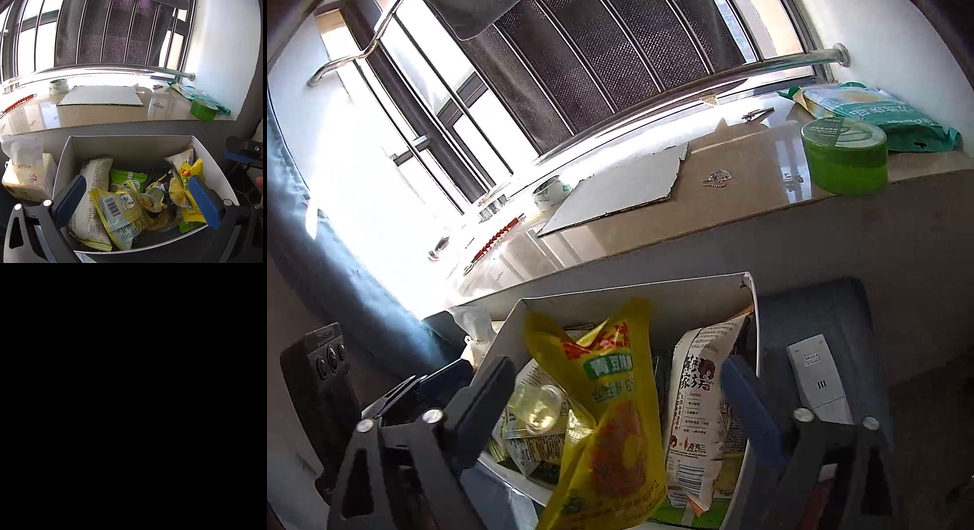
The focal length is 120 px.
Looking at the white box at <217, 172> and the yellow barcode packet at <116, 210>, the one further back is the white box.
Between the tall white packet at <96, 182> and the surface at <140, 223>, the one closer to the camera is the surface at <140, 223>.
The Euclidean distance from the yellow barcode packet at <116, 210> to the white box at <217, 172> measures 204 millimeters.
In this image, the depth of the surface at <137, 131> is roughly 318 millimeters.
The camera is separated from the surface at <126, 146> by 264 millimeters.
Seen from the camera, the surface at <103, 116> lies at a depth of 309 millimeters.
